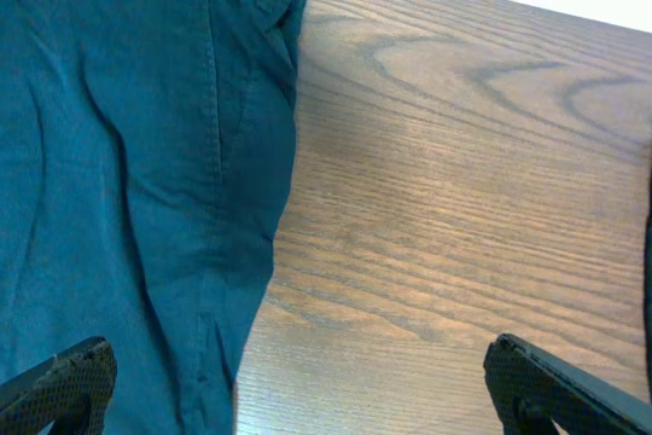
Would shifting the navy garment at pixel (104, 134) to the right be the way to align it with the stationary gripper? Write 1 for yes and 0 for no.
1
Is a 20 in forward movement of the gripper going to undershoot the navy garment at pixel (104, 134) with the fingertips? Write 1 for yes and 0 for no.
0
